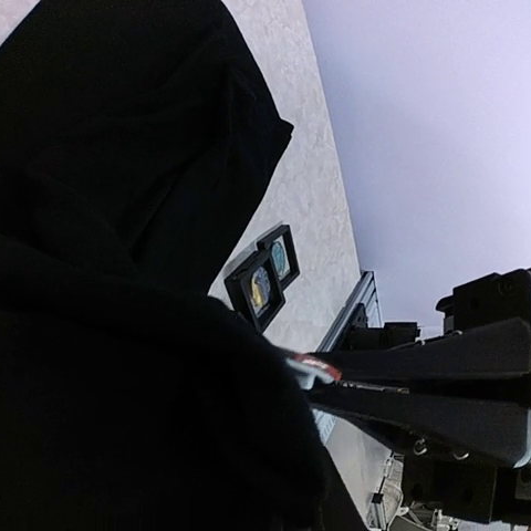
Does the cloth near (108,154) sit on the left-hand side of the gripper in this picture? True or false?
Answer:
True.
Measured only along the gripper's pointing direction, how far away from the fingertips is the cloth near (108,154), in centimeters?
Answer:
19.9 cm.
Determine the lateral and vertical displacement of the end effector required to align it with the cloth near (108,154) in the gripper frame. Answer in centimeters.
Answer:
Left 13.0 cm / up 5.2 cm.
